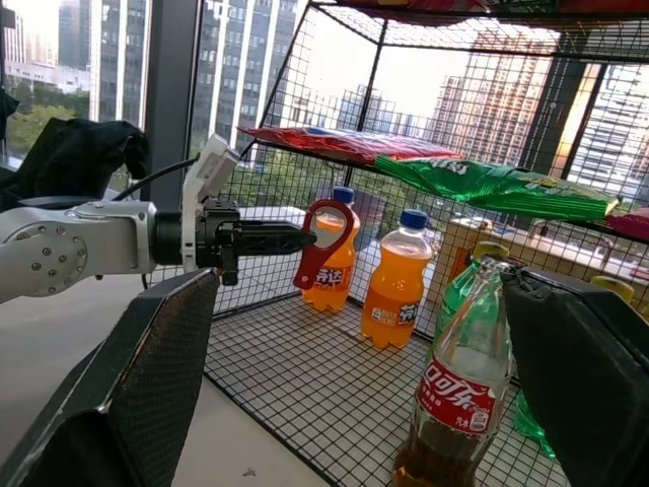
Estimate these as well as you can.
> Point [404, 465] vs the opener seen at [322, 245]: is the first one farther from the camera?
No.
> Measure how far the opener seen at [322, 245] and point [163, 326] are from each other. Reply in plain English.
It comes to 29.9 cm.
> If you measured from the camera, how much farther would point [422, 276] be than point [169, 457]? Reply in plain English.
It's 36.0 cm farther away.
> What depth would a depth sensor at the camera report for point [93, 263]? Reply in plain English.
Roughly 29.0 cm from the viewpoint.
> Does the camera see point [163, 326] at a greater distance than point [249, 381]?
No.
